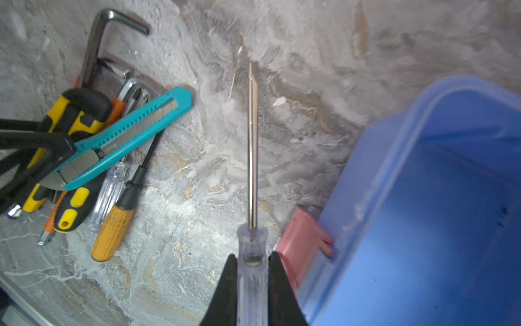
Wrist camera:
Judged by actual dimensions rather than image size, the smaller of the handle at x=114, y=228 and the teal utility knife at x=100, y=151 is the handle.
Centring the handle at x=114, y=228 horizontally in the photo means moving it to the right.
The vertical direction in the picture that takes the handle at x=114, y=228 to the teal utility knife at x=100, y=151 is up.
